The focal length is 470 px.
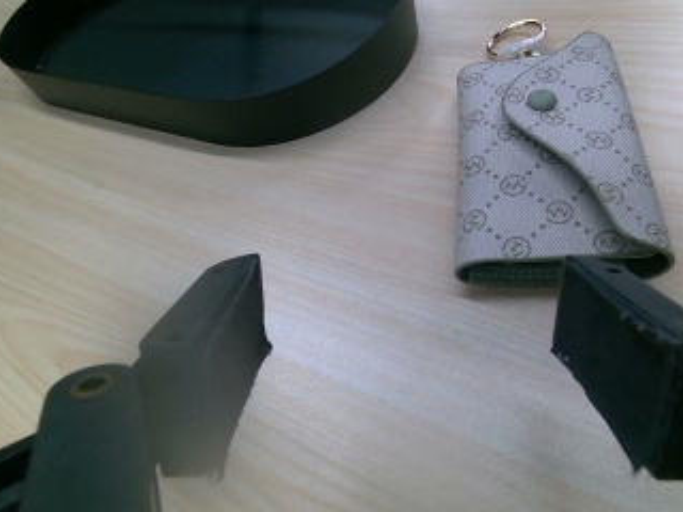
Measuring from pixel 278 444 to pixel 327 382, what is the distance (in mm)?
25

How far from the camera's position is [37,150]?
28.7cm

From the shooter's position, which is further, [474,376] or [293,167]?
[293,167]

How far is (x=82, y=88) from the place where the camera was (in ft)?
0.87

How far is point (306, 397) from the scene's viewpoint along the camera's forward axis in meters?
0.16

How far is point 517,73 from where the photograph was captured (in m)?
0.18

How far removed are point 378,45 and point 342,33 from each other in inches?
2.46

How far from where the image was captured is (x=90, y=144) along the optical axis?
276 millimetres

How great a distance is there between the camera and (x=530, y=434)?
0.432 ft

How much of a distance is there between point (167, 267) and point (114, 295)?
2.5cm

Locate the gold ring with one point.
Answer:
(515, 35)

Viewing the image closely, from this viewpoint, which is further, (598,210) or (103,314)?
(103,314)

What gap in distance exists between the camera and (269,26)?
0.29 m

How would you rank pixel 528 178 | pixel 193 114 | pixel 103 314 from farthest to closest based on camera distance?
1. pixel 193 114
2. pixel 103 314
3. pixel 528 178

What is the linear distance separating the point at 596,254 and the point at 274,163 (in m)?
0.15

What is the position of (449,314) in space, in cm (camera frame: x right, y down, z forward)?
(3.7, 2.0, 15.9)

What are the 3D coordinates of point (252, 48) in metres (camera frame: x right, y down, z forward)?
(-0.053, -0.126, 0.284)

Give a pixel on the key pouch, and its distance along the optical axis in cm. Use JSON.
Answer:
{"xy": [560, 161], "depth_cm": 15.2}

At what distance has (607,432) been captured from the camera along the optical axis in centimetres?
12.6
